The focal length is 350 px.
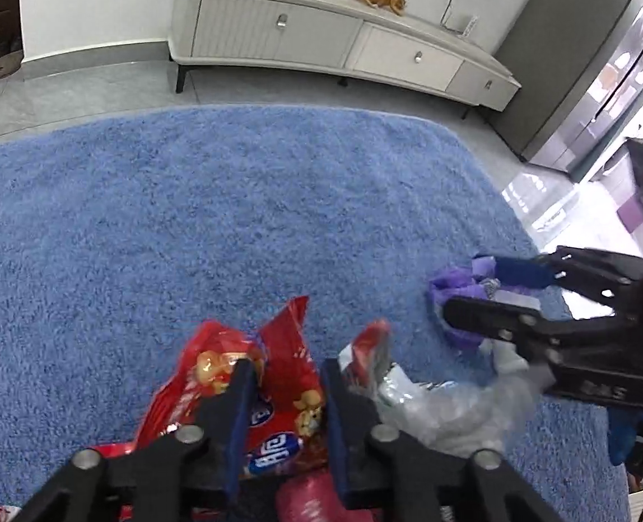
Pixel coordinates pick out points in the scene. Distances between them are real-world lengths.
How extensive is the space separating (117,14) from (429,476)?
57.04 inches

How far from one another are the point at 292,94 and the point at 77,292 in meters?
1.24

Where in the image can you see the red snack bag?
[276,389]

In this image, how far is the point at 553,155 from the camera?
1.77 metres

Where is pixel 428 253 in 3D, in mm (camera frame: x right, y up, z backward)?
(75, 6, -233)

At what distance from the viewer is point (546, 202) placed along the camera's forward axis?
1615mm

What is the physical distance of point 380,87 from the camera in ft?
4.97

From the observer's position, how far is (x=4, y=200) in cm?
14.1

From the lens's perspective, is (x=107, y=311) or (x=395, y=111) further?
(x=395, y=111)

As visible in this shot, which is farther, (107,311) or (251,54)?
(251,54)

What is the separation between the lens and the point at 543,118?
5.076 ft

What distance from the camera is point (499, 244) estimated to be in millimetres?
278

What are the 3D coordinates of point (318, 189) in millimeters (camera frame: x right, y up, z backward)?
(-2, 47, -226)

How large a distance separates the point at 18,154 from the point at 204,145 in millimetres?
138

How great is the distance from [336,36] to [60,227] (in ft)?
4.00

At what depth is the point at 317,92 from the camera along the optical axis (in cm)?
126.9

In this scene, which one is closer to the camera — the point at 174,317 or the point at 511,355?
the point at 174,317

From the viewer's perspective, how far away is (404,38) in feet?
3.74
